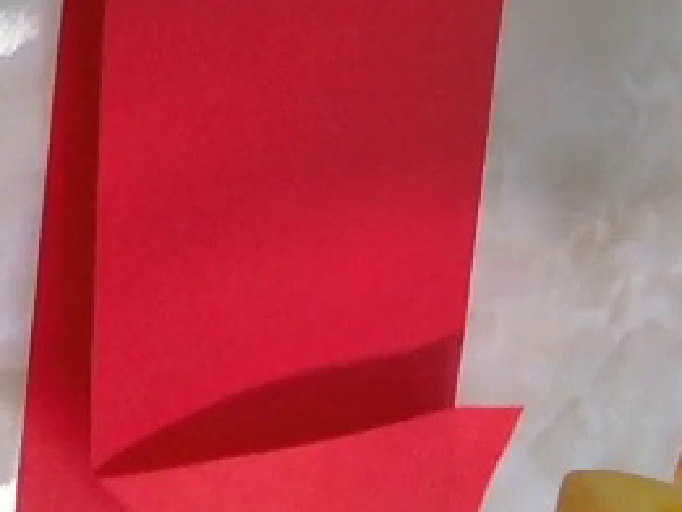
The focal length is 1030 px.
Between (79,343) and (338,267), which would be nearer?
(79,343)

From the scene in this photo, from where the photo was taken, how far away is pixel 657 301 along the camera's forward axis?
0.267 m

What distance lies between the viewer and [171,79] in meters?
0.155

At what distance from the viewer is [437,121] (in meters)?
0.198

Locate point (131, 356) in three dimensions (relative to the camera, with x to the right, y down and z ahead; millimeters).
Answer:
(-33, 16, 161)

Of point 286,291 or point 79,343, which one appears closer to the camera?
point 79,343

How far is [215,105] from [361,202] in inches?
1.51

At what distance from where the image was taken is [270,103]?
16.9cm

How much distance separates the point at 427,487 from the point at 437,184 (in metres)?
0.063

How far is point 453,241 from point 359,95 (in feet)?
0.135

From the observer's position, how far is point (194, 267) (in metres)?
0.166

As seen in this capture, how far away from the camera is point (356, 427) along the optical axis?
0.201 m

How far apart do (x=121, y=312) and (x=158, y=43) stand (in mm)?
42

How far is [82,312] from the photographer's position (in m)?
0.153

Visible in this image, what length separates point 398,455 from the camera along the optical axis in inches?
8.31

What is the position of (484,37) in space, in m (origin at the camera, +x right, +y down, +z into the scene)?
(0.028, -0.043, 0.202)

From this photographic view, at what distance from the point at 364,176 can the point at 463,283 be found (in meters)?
0.038

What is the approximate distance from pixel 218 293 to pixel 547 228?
0.289ft

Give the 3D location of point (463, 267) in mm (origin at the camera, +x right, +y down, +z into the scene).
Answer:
(24, 2, 213)

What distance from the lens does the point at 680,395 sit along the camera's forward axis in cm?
28.5
